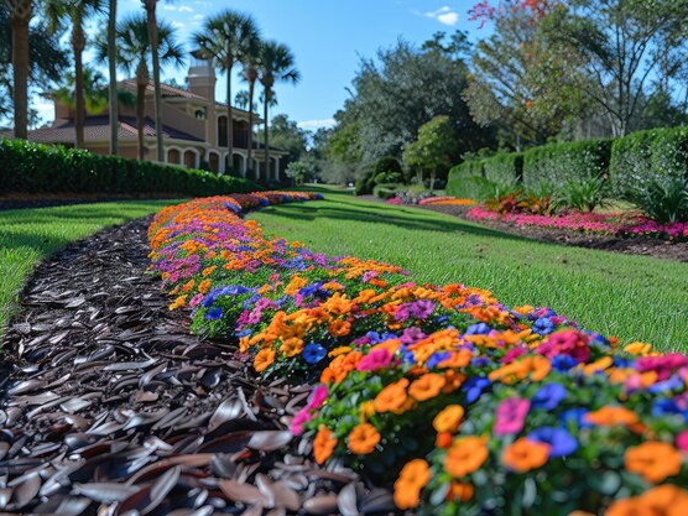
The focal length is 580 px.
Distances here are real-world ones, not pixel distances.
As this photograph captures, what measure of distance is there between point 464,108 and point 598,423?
36256 mm

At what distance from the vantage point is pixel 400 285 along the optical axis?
117 inches

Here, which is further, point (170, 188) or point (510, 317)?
point (170, 188)

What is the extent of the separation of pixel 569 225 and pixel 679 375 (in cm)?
1036

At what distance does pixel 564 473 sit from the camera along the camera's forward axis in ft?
3.67

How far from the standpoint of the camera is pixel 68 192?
14.1 meters

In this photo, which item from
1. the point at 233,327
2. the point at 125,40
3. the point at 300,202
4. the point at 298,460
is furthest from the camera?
the point at 125,40

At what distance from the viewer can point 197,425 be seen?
2.06 meters

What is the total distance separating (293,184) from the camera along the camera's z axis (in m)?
50.3

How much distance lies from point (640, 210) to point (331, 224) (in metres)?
5.64

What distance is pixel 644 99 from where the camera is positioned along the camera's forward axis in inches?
1179

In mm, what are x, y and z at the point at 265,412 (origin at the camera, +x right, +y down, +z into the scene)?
(-289, 569, 2128)

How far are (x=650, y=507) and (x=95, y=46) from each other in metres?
31.3

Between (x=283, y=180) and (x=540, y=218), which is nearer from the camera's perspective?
(x=540, y=218)

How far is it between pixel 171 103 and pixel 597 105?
26370 millimetres

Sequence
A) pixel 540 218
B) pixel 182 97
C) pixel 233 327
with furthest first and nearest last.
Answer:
pixel 182 97 → pixel 540 218 → pixel 233 327

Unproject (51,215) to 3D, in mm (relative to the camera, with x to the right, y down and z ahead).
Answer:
(-4429, -637, 8759)

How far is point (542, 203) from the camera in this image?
13.2m

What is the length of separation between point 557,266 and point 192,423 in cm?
486

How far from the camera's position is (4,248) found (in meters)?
4.94

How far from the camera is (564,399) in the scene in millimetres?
1217

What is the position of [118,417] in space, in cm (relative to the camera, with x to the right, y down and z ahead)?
(-86, 61, 220)

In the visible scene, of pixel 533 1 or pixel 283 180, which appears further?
pixel 283 180
